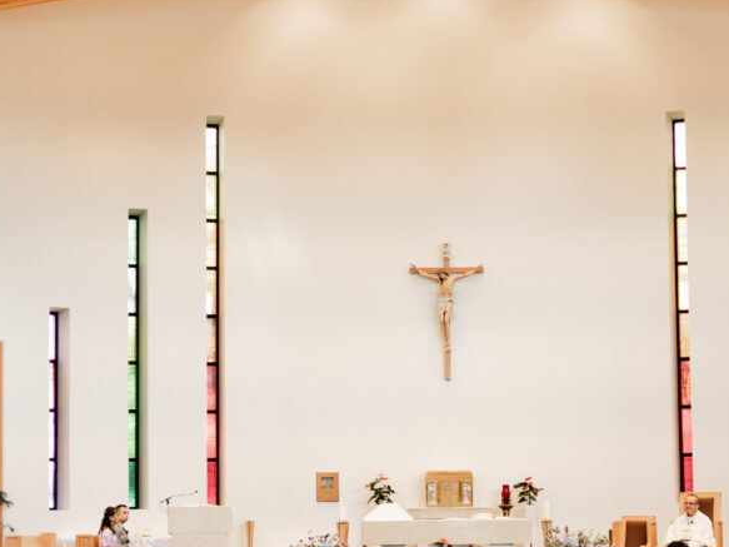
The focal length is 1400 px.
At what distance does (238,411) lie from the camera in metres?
15.6

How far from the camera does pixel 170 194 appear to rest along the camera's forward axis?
15.7 m

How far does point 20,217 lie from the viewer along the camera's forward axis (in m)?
15.1

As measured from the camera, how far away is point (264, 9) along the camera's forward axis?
52.5 feet

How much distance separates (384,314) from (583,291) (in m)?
2.26

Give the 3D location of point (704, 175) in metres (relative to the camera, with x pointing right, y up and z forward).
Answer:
(3.80, 1.09, 15.51)

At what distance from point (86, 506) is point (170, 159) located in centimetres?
391

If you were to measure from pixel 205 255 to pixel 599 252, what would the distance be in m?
4.44

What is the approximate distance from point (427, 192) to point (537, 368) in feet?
7.74

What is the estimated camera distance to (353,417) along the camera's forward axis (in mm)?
15685

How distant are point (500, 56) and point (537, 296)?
275 cm

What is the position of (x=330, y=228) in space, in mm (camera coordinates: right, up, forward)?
(-381, 509, 15937)

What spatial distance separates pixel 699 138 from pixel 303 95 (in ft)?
14.7

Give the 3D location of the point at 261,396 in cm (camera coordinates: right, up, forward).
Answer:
(-114, -137, 1565)

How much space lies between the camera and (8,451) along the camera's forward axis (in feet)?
48.6

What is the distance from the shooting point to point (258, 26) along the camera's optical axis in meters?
16.0

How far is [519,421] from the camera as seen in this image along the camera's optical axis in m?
15.6

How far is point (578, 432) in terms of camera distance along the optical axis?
1545cm
